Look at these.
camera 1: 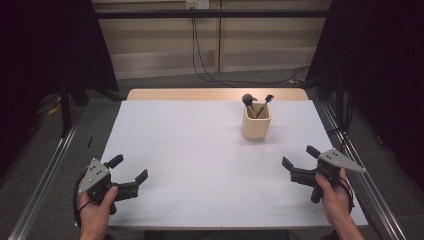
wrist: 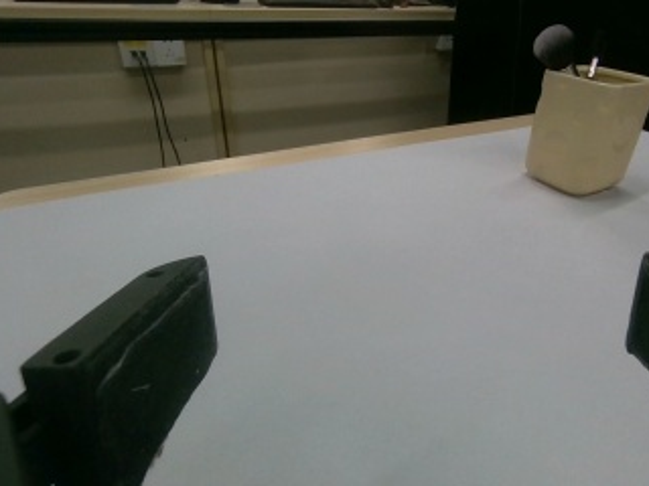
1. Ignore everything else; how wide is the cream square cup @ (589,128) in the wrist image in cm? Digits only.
9.9
